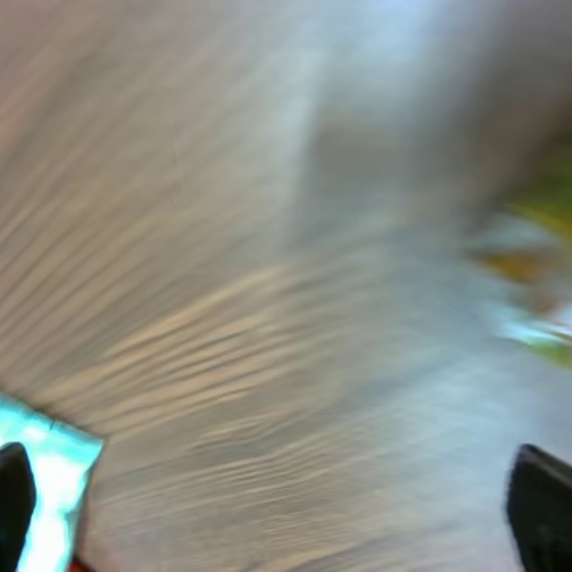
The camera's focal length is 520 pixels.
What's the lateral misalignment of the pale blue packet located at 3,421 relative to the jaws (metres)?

0.164 m to the left

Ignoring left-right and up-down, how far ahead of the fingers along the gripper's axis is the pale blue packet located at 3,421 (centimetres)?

17.9 cm

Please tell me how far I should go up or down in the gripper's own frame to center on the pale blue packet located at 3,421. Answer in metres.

0.138 m down

